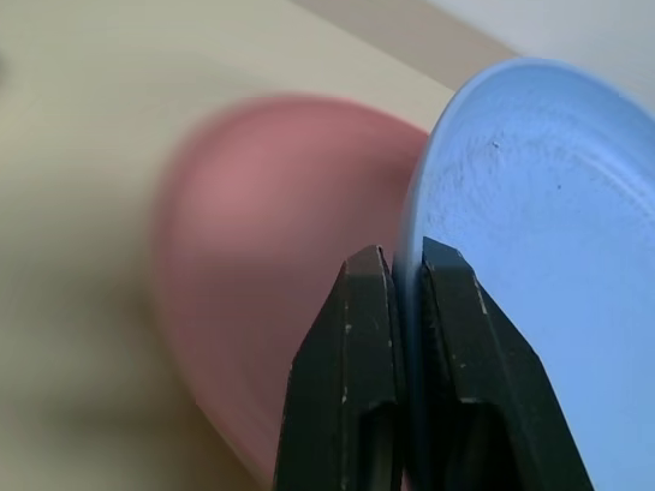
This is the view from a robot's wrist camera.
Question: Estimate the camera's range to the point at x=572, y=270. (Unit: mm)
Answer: 153 mm

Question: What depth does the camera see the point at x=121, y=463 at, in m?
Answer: 0.128 m

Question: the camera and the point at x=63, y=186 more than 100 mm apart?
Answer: yes

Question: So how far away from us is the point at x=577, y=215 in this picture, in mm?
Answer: 165 mm

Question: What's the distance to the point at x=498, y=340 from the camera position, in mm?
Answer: 66 mm

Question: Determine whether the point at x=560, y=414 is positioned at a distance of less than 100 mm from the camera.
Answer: yes

